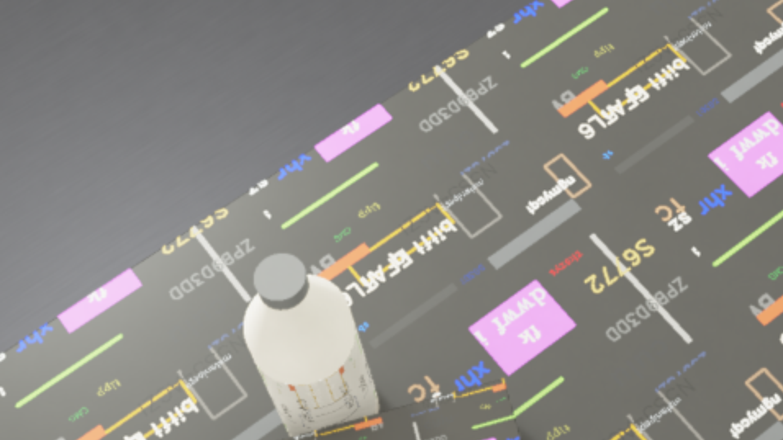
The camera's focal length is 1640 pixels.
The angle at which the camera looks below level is 60 degrees.
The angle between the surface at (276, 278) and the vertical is 90 degrees.
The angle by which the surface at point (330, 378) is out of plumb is 0 degrees.
